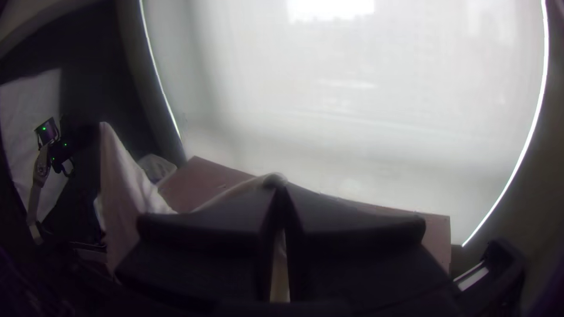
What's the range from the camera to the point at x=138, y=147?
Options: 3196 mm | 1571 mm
1571 mm
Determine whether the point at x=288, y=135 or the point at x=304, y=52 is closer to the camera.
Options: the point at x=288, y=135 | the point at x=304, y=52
the point at x=304, y=52
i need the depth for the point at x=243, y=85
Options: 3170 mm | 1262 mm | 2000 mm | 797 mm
797 mm
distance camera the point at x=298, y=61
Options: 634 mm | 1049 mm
634 mm
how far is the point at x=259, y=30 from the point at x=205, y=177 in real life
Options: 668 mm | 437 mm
668 mm
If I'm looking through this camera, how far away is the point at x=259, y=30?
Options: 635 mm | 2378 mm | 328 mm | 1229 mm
635 mm
